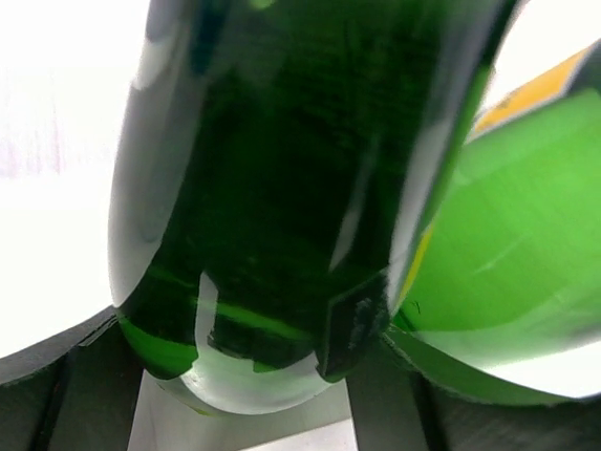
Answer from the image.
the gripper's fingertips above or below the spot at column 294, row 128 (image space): Below.
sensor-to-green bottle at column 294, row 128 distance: 6.3 cm.
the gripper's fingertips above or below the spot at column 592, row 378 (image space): Above.
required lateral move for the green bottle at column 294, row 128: Right.
